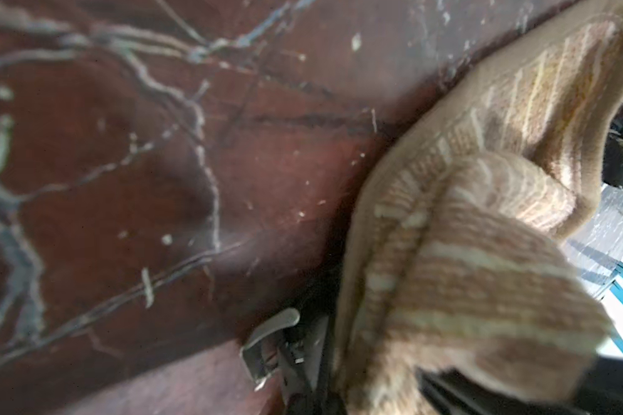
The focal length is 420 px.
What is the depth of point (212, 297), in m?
0.09
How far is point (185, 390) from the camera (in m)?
0.10
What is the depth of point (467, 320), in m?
0.08
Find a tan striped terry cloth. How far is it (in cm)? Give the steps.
Position in the image: (463, 293)
Edge pixels: (346, 250), (577, 281)
Size in pixels = √((577 - 346)² + (281 - 250)²) = 233 px
Actual size ≈ 4.8 cm
Depth = focal length · actual size / size in pixels = 420 · 4.8 / 233 = 8.7 cm
